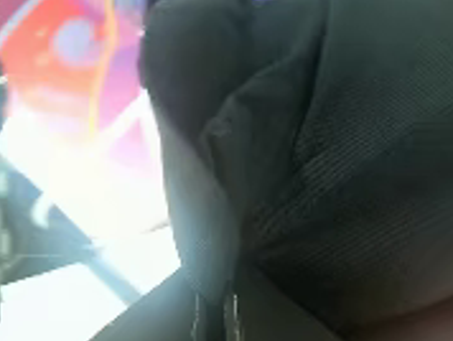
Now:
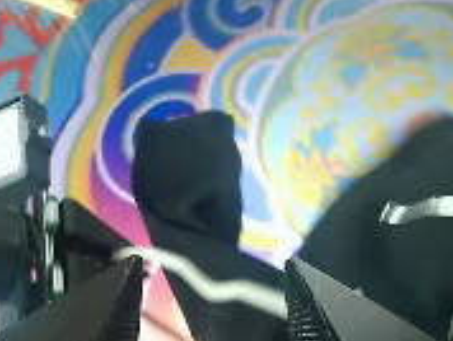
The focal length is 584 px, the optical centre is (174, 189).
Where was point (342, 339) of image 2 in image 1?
on the gripper
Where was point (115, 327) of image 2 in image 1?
on the gripper
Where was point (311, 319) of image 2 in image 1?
on the gripper
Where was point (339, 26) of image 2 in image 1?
out of view
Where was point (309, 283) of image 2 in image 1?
on the gripper
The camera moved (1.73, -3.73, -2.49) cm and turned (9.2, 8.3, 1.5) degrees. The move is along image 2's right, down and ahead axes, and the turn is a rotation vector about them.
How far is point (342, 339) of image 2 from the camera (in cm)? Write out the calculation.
In image 1: it moves with the camera, so can't triangulate
Estimated depth: about 11.5 cm
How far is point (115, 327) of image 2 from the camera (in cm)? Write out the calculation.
In image 1: it moves with the camera, so can't triangulate
Estimated depth: about 13.7 cm
